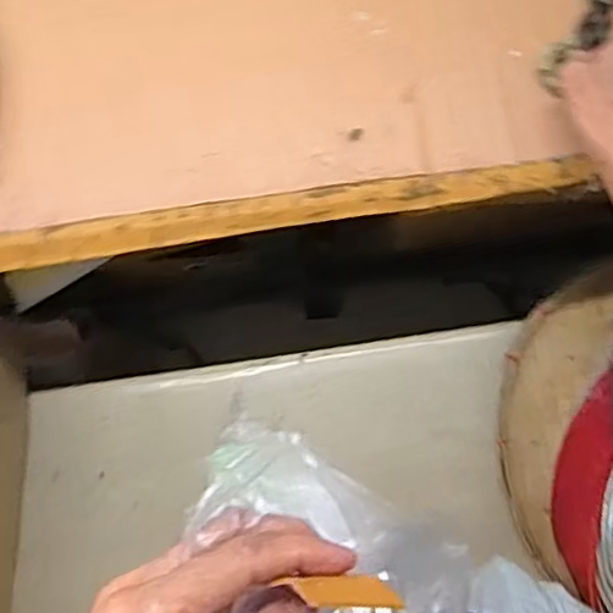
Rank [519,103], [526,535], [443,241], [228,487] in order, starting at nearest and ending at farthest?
[228,487] → [519,103] → [526,535] → [443,241]

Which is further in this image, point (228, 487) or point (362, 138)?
point (362, 138)

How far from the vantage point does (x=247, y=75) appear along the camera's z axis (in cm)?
54.5

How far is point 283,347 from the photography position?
125.6 cm

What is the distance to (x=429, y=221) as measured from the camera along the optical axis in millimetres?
1173

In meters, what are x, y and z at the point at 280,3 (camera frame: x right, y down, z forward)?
(-0.022, -0.240, 0.544)

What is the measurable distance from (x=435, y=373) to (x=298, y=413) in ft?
0.453

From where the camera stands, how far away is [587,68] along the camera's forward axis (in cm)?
44.3

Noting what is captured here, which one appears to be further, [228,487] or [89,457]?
[89,457]

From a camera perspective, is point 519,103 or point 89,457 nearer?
point 519,103

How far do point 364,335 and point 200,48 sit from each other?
2.549 ft

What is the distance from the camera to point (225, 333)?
122.4 centimetres

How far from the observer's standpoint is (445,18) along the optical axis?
53.0 centimetres

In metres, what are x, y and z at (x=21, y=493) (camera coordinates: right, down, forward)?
(-0.259, 0.164, 0.753)

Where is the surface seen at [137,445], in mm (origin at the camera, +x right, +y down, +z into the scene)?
(-159, 125, 760)

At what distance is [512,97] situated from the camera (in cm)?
51.6

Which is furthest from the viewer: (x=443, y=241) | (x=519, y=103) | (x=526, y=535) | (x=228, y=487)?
(x=443, y=241)

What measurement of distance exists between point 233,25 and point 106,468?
17.44 inches

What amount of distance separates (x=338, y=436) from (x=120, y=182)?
1.085 ft

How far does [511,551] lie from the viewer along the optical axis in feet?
2.334

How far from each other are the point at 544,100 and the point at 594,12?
8.0cm

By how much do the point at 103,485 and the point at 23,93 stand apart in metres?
0.384

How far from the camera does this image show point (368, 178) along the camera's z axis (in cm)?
51.9
